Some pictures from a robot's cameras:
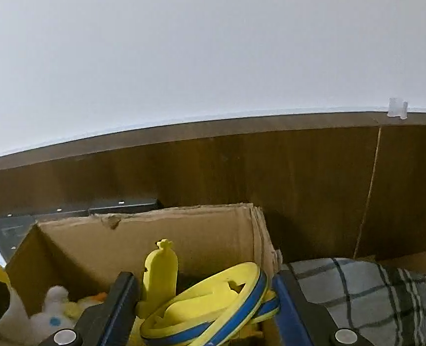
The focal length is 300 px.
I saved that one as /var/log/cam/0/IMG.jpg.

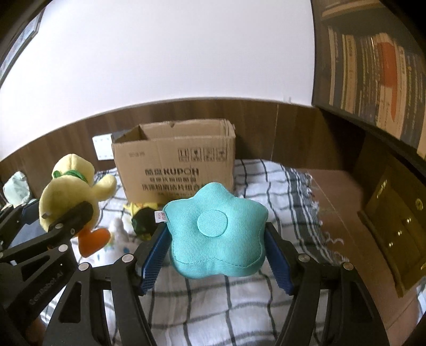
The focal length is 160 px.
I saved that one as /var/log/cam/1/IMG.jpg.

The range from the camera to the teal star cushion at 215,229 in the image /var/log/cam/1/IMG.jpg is 100 mm.
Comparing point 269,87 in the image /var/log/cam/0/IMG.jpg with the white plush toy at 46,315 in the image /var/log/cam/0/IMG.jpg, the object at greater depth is point 269,87 in the image /var/log/cam/0/IMG.jpg.
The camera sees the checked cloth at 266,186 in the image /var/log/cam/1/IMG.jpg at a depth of 387 mm.
